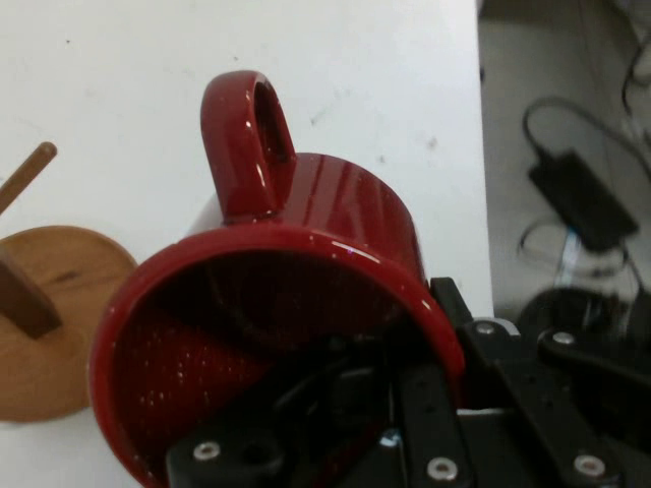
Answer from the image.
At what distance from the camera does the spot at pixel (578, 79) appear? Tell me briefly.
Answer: Maybe 125.4 cm.
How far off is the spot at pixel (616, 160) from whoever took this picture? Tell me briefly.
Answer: 117.2 cm from the camera.
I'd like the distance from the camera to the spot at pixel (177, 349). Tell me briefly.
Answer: 18.5 cm.
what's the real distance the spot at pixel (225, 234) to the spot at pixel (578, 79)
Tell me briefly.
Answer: Best guess: 128.4 cm.
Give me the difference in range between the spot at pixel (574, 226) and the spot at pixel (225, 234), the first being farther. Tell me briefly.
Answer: 97.8 cm.
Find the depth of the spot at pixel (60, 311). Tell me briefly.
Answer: Around 43.8 cm.
